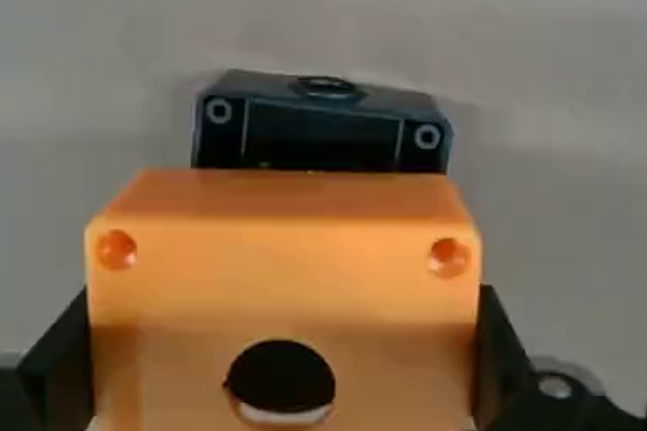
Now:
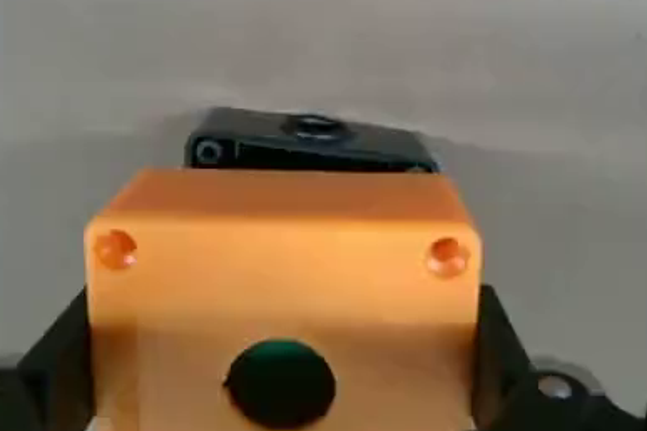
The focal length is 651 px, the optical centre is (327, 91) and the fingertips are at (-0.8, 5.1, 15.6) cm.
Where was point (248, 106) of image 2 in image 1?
[258, 68]
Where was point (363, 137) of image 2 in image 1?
[375, 97]
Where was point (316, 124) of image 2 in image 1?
[327, 85]
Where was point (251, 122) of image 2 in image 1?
[262, 83]
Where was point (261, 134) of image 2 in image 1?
[272, 94]
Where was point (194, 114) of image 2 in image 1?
[205, 76]
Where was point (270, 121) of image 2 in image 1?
[280, 82]
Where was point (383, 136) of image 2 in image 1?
[395, 96]
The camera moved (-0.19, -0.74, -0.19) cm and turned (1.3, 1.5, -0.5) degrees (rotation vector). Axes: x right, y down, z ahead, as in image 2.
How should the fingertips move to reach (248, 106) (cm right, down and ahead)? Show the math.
Same point in image 1: (258, 68)
Lens distortion: small
With the camera's turn undone = (258, 68) rotated by (-1.3, -1.5, 0.5) degrees = (241, 82)
Shift in y = 82 - 106 = -24 px
Pixels from centre = 82 - 91 = -9 px
Depth = (focal length * move down - pixels from centre * move ahead) / shift = (651 * (-0.74) - (-9) * (-0.19)) / (-24) = (-481.74 - 1.71) / (-24) = -483.45 / (-24) = 20.1 cm
Right of the camera = (x - centre x) * depth / focal length = (248 - 327) * 20.1 / 651 = -2.4 cm
Down from the camera = (y - centre y) * depth / focal length = (106 - 91) * 20.1 / 651 = 0.5 cm
From the fingertips = (right, down, depth) - fingertips = (-2.4, 0.5, 20.1) - (-0.8, 5.1, 15.6) = (-1.6, -4.6, 4.5) cm
Between the fingers? no
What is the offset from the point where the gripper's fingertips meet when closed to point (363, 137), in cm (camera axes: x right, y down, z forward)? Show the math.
Same point in image 1: (375, 97)
Lens distortion: small
With the camera's turn undone = (375, 97) rotated by (-1.3, -1.5, 0.5) degrees = (358, 112)
Shift in y = 112 - 137 = -25 px
Pixels from centre = 112 - 91 = 21 px
Depth = (focal length * move down - pixels from centre * move ahead) / shift = (651 * (-0.74) - 21 * (-0.19)) / (-25) = (-481.74 - (-3.99)) / (-25) = -477.75 / (-25) = 19.1 cm
Right of the camera = (x - centre x) * depth / focal length = (363 - 327) * 19.1 / 651 = 1.1 cm
Down from the camera = (y - centre y) * depth / focal length = (137 - 91) * 19.1 / 651 = 1.3 cm
From the fingertips = (right, down, depth) - fingertips = (1.1, 1.3, 19.1) - (-0.8, 5.1, 15.6) = (1.9, -3.8, 3.5) cm
Between the fingers? no
